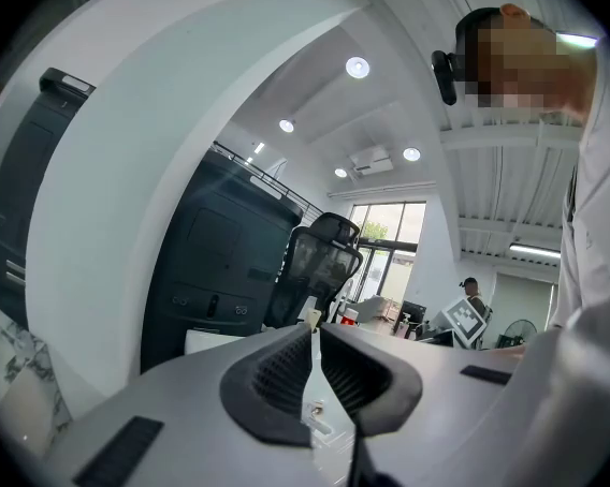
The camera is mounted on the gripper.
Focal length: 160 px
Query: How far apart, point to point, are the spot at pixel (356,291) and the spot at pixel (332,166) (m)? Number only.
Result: 5.0
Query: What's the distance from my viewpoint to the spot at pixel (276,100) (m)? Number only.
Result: 4.0
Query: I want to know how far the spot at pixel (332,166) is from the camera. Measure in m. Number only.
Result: 6.2
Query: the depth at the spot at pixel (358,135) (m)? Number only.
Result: 4.3
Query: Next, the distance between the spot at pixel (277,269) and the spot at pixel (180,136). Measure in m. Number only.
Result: 0.6
